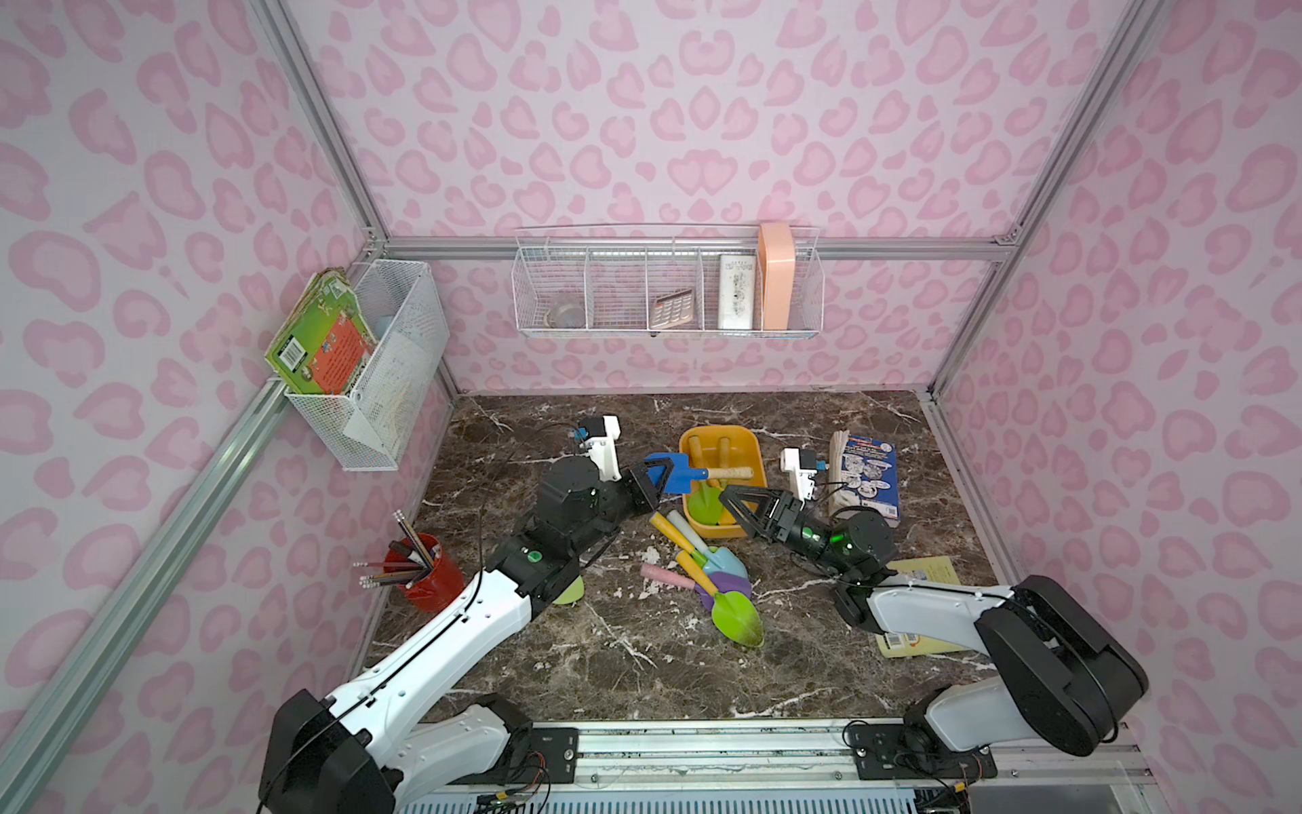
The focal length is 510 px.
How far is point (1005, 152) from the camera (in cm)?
86.6
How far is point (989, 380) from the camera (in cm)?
109.6
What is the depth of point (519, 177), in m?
0.895
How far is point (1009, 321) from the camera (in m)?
1.030
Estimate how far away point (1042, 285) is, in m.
0.948
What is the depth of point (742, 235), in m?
0.958
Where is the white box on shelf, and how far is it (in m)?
(737, 273), 0.937 m
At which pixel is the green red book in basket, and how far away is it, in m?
(325, 342), 0.734 m
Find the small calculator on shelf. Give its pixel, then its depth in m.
(677, 308), 0.955 m
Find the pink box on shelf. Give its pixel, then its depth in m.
(777, 256), 0.828 m
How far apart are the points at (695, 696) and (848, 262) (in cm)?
85.3
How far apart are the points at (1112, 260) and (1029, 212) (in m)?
0.183
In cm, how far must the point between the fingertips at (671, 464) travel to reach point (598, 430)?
12.5
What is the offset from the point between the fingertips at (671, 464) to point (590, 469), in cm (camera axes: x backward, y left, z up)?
16.7, 9.1, 0.4
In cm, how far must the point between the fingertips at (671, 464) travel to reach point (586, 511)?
19.6
